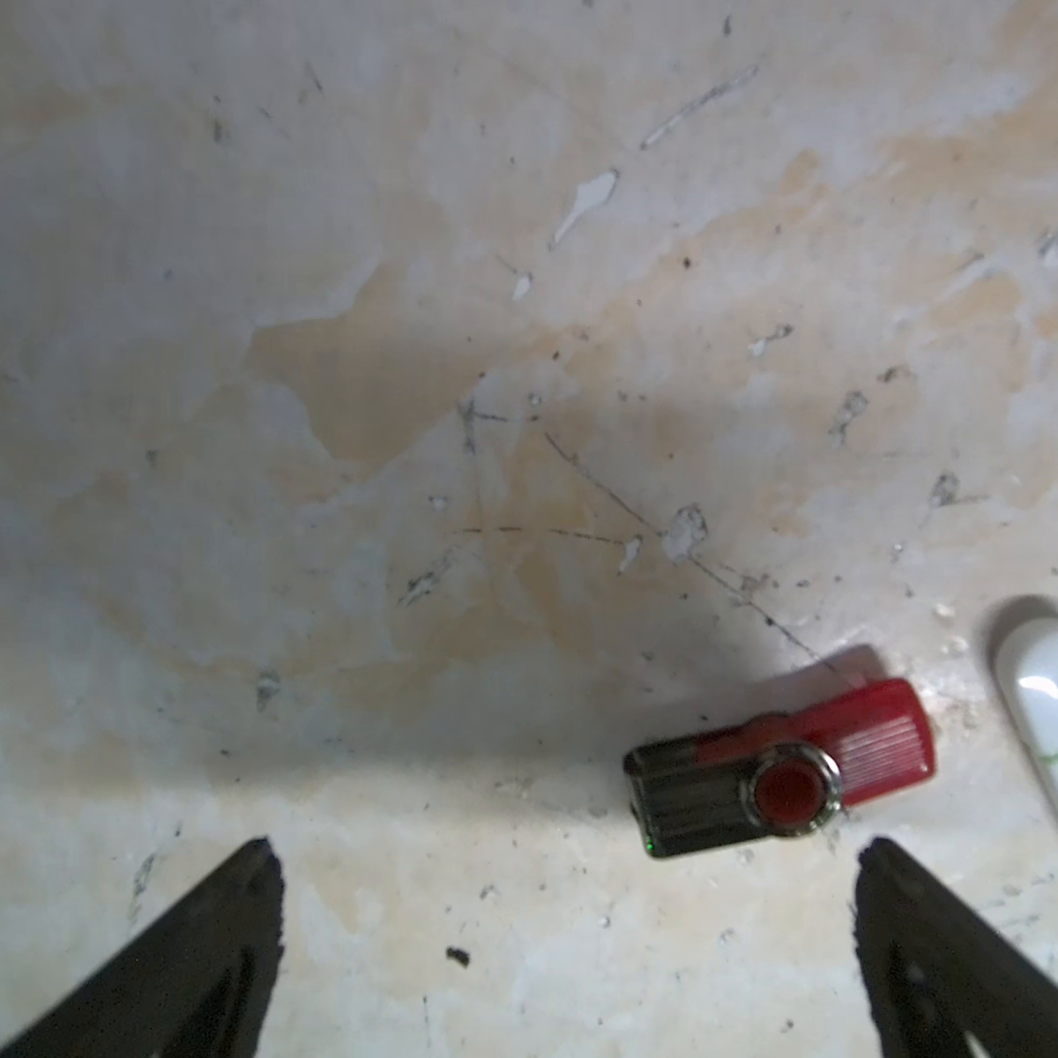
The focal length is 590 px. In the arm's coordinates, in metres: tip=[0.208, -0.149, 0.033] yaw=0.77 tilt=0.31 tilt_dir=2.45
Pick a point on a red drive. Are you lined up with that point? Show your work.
Red drive: pixel (756, 780)
Where the gripper would land: (591, 778)
Offset right in the picture ≈ 0.029 m
Offset up in the picture ≈ 0.007 m
Picture right, in the arm's axes = (cos(yaw), sin(yaw)) = (cos(0.77), sin(0.77)) = (0.718, 0.696)
Picture up, in the arm's axes = (-sin(yaw), cos(yaw)) = (-0.696, 0.718)
Move = offset right × picture right + offset up × picture up = 0.029 × (0.718, 0.696) + 0.007 × (-0.696, 0.718) = (0.016, 0.025) m
New position = tip + move = (0.208, -0.149) + (0.016, 0.025) = (0.224, -0.124) m
Distance to move = √(0.016² + 0.025²) = 0.030 m
Lined up (within 0.02 m)? 0.030 ≥ 0.02, so no
